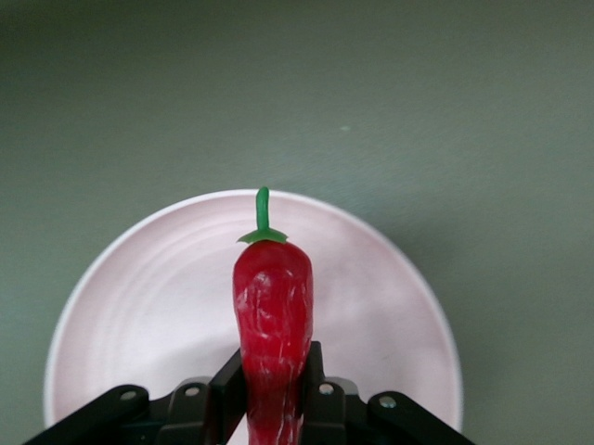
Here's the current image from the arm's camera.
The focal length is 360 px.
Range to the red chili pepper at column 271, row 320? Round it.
~13 centimetres

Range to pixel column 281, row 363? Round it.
~13 centimetres

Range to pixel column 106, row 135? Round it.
~20 centimetres

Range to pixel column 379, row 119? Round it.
~20 centimetres

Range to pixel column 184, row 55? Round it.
~20 centimetres

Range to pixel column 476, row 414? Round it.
~19 centimetres

